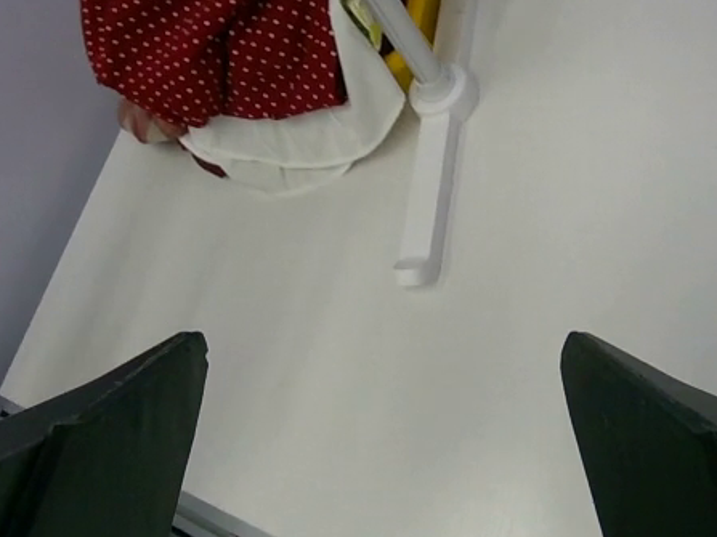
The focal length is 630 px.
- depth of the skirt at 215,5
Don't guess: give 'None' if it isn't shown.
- 52.3 centimetres
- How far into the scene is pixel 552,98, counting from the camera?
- 51.1 centimetres
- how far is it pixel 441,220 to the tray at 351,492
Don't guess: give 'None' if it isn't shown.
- None
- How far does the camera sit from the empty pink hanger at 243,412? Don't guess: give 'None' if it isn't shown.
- None
